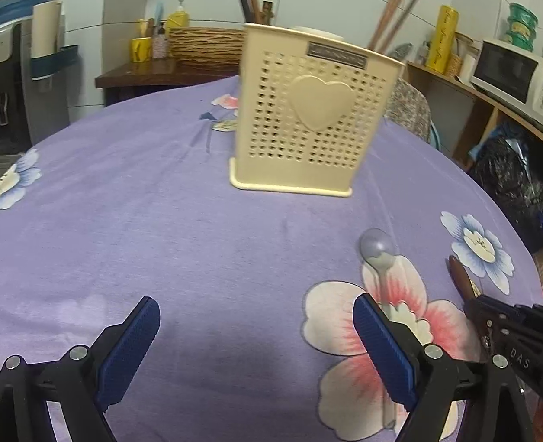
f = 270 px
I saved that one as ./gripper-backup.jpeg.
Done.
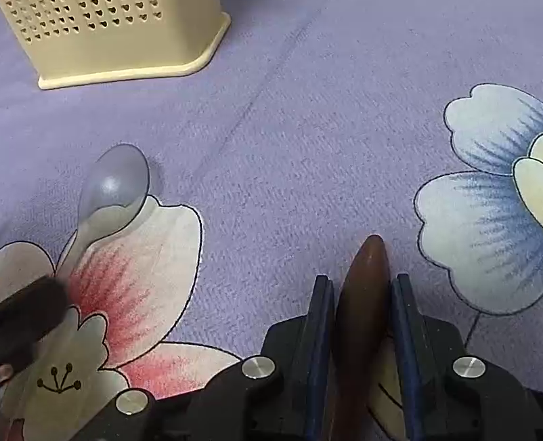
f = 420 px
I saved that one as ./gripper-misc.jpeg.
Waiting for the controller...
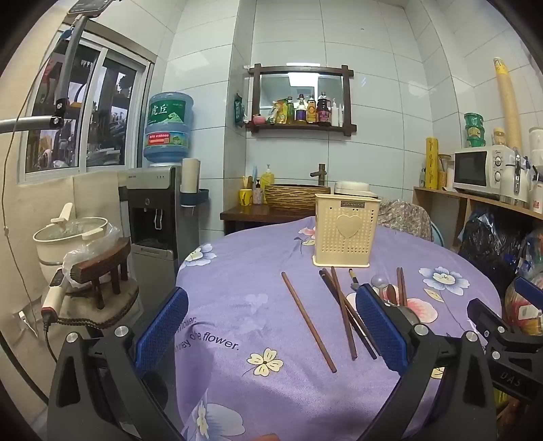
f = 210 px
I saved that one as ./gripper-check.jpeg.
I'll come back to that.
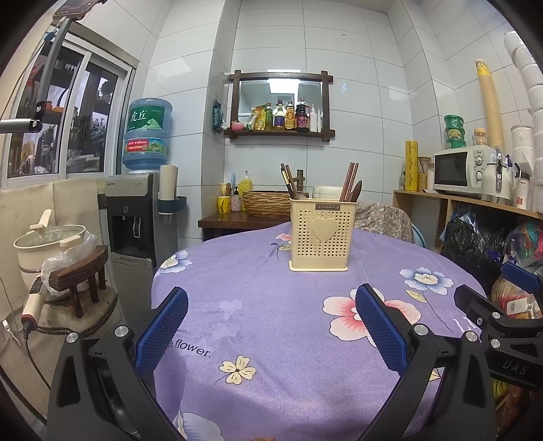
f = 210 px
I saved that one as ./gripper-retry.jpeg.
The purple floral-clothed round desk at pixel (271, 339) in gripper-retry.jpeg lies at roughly 23.2 cm from the camera.
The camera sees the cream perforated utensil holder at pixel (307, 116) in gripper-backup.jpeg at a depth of 21.5 cm.
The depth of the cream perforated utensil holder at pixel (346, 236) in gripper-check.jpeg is 42.5 cm.
